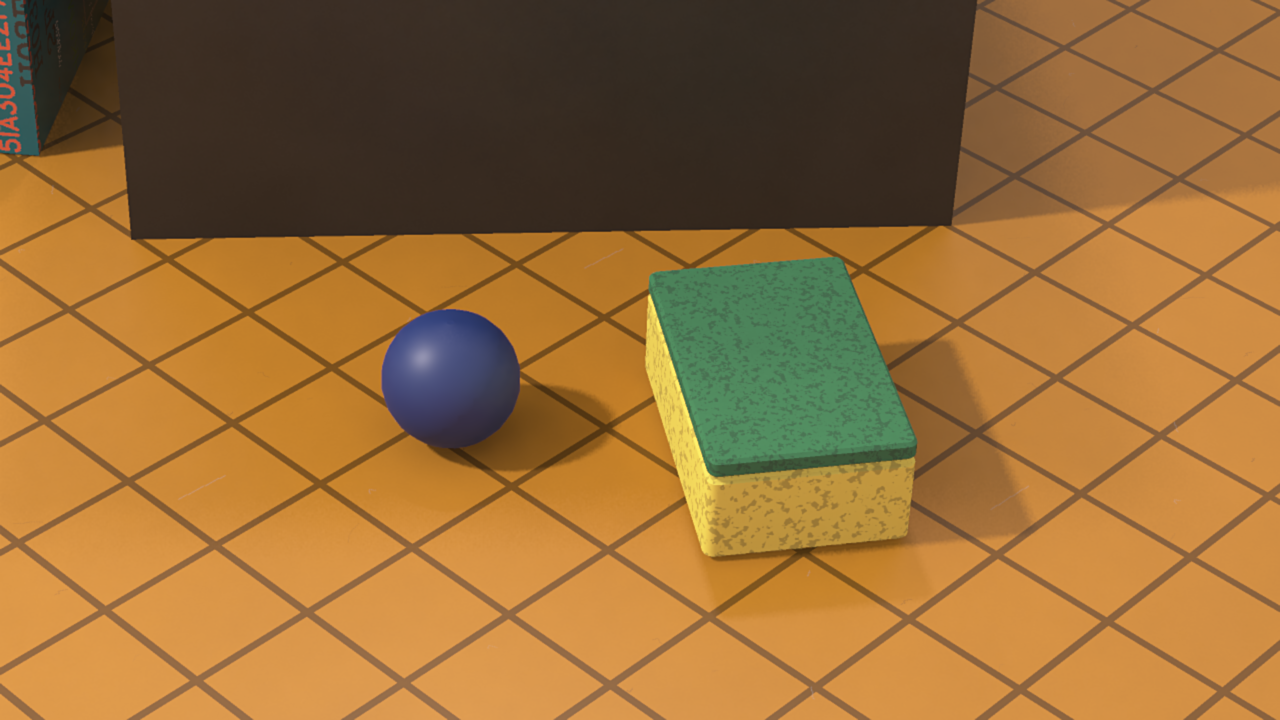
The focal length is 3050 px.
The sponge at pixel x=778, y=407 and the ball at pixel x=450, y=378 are 92 mm apart.
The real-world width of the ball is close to 39 mm.
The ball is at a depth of 853 mm.
